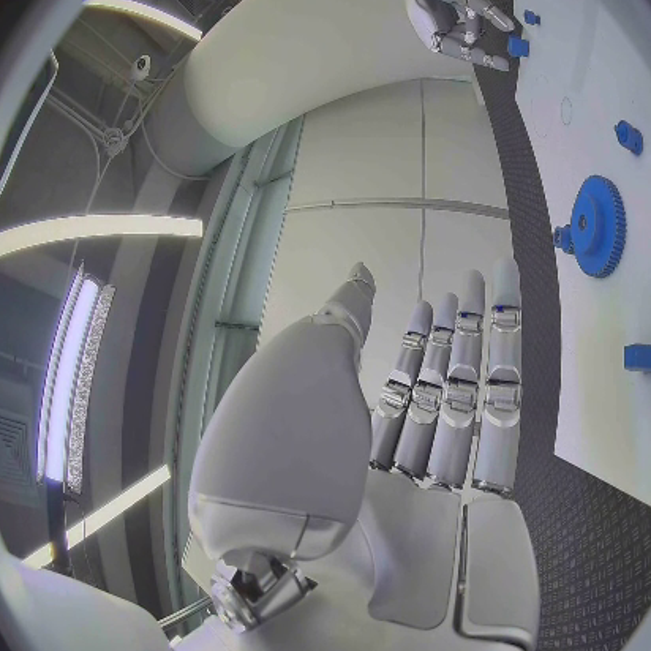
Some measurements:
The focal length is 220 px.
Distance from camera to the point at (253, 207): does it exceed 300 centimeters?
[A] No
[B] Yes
[A] No

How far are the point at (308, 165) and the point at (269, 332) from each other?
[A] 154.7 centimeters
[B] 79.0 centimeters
[B] 79.0 centimeters

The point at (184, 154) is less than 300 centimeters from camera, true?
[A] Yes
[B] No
[A] Yes

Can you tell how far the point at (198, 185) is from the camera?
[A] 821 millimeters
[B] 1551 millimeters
[B] 1551 millimeters

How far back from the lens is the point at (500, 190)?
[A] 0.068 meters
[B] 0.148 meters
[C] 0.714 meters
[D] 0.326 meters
[C] 0.714 meters

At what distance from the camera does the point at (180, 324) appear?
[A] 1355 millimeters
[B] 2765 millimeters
[A] 1355 millimeters

